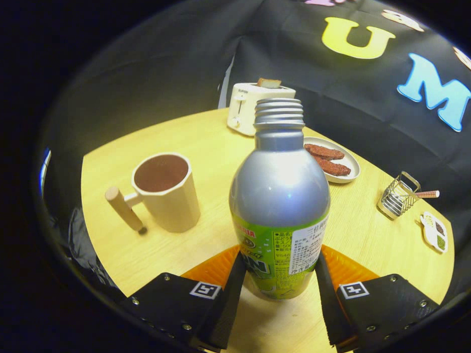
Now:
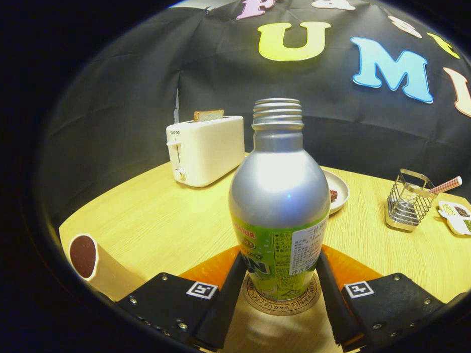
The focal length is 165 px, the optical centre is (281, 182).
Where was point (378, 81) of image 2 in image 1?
[419, 97]
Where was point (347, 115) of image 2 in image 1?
[381, 115]
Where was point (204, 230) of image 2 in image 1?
hidden
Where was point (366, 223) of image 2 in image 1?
[362, 199]
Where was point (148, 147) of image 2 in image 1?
[198, 94]
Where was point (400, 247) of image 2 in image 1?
[380, 225]
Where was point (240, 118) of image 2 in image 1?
[293, 92]
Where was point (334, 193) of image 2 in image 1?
[348, 169]
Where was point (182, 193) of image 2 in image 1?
[231, 137]
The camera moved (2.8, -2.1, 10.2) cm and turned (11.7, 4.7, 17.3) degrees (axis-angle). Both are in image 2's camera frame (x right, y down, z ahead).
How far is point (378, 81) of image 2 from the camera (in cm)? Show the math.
In image 1: (419, 97)
Lens distortion: too large to triangulate
Depth by eye ≈ 37.2 cm
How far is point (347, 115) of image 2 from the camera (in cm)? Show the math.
In image 1: (381, 115)
Lens distortion: too large to triangulate
Depth by eye ≈ 47.7 cm
